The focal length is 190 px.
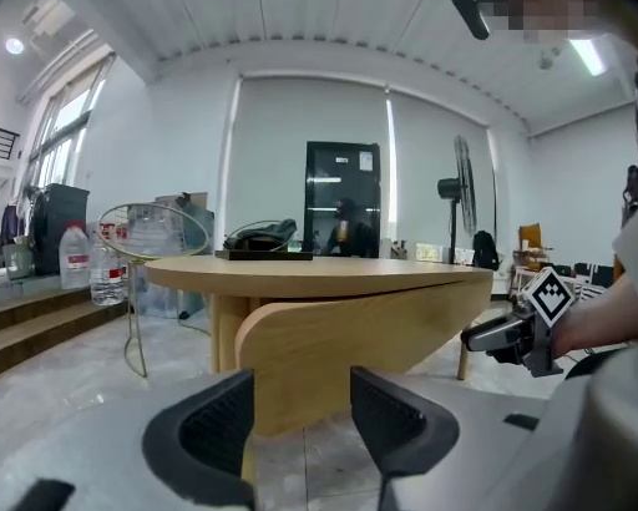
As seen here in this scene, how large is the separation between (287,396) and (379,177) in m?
1.044

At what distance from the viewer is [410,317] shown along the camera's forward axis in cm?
19.6

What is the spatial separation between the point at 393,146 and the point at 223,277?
2.474 metres

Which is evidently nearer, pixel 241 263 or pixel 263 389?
pixel 263 389

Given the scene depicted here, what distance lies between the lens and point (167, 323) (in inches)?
38.30

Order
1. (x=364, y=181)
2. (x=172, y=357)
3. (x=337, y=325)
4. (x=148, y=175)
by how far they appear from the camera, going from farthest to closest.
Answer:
1. (x=148, y=175)
2. (x=364, y=181)
3. (x=172, y=357)
4. (x=337, y=325)

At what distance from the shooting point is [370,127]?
197.8cm

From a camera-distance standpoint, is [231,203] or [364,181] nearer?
[364,181]

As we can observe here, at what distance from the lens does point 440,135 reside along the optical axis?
208.6 cm

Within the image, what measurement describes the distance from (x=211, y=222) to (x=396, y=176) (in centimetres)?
198.4

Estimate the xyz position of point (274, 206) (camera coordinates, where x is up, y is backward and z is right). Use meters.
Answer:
(0.505, -1.854, -0.441)

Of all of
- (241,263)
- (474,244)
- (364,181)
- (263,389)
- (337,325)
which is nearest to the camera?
(263,389)

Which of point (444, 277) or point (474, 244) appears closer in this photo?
point (444, 277)

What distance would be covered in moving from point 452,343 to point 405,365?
3.635 ft

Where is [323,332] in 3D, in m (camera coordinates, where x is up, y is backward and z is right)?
(-0.056, -0.129, 0.004)

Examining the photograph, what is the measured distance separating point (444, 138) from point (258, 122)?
7.580 ft

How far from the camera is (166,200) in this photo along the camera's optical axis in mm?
1523

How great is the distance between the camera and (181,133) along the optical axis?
153.5 centimetres

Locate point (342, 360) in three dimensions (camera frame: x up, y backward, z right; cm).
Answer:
(-8.9, -14.4, 2.1)

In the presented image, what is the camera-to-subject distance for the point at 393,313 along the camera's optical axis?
0.574ft

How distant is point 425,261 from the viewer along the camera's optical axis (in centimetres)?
206.0

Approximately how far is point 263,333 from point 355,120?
2.501m

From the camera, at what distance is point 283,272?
0.138 meters
